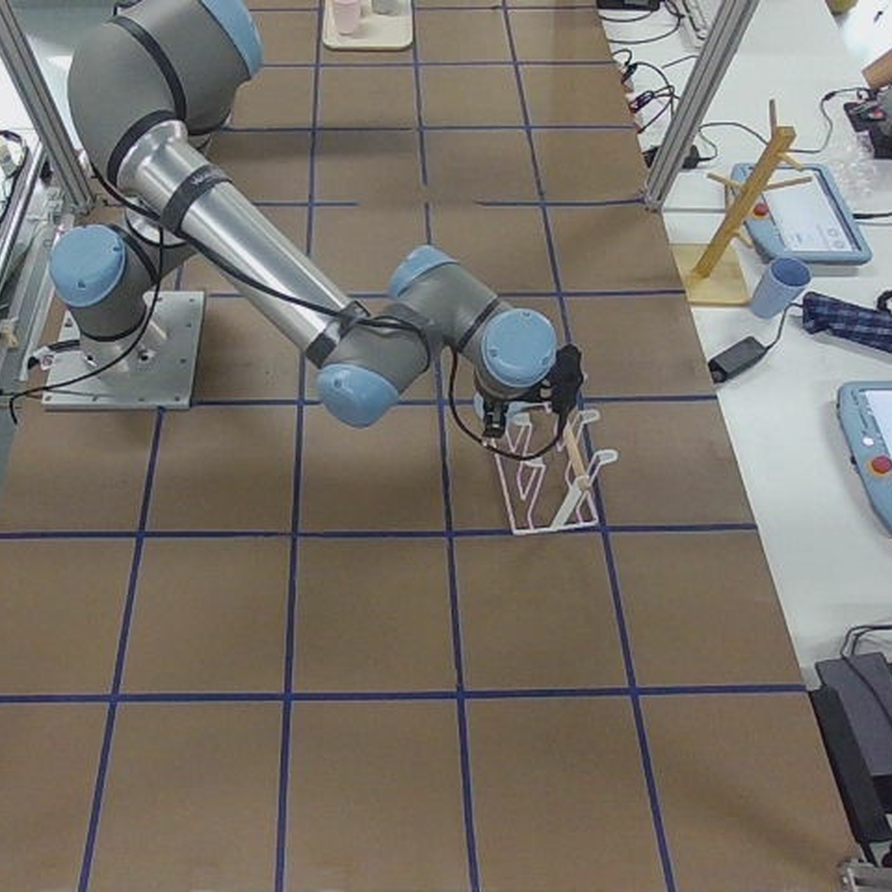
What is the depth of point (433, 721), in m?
0.929
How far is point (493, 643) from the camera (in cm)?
97.8
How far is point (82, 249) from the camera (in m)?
1.033
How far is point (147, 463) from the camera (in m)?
1.125
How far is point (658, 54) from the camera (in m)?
1.800
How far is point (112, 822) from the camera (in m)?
0.871
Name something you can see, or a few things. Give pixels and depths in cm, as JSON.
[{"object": "blue plaid cloth case", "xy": [876, 329], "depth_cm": 130.2}, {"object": "black power adapter", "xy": [746, 352], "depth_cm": 129.7}, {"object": "aluminium frame post", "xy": [705, 90], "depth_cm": 117.8}, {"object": "blue cup on desk", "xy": [783, 279], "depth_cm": 130.0}, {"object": "wooden mug tree stand", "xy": [718, 268], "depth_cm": 139.5}, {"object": "black bead bracelet", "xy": [885, 296], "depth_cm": 138.4}]
